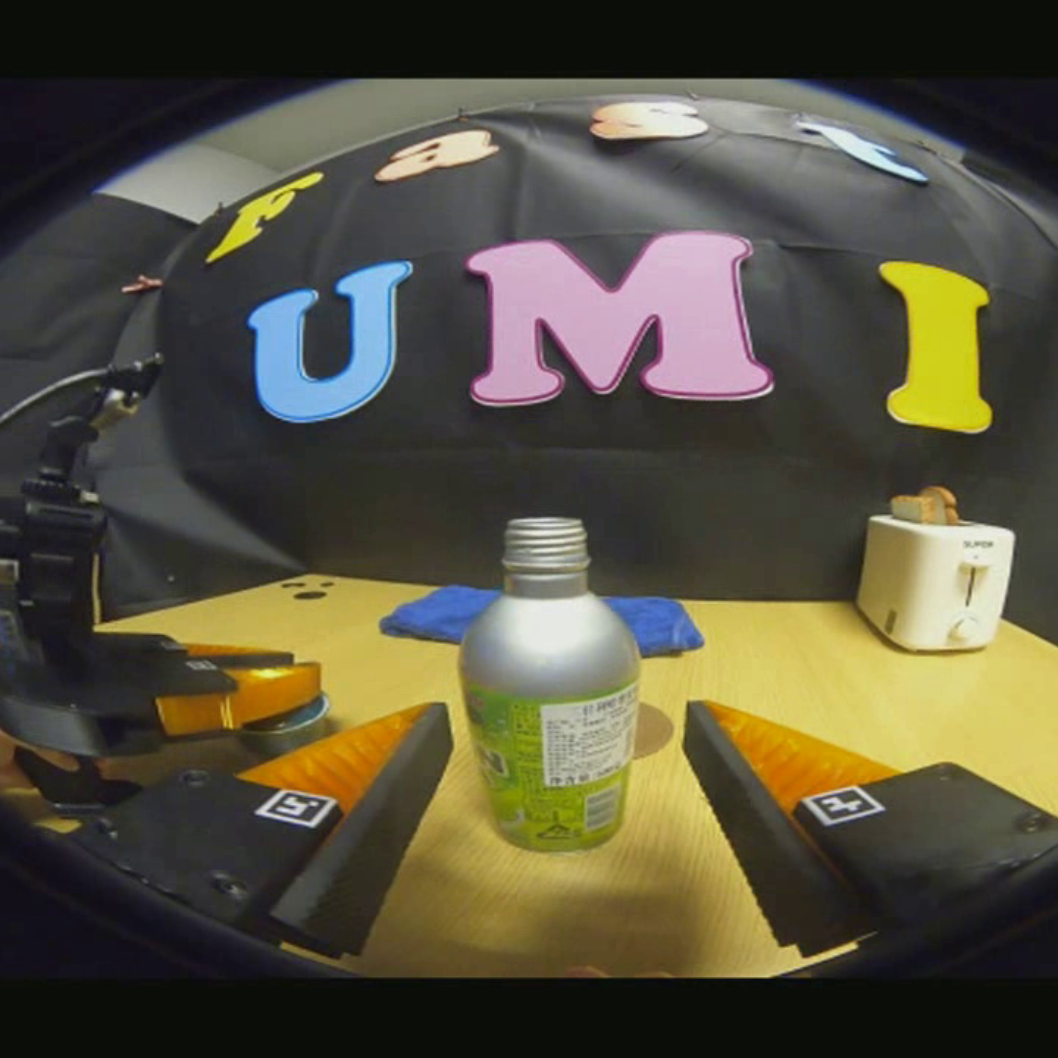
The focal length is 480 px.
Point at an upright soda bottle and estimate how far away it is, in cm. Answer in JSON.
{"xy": [548, 691], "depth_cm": 16.4}
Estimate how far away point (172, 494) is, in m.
0.70
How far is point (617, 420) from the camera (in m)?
0.60
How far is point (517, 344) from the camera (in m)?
0.60
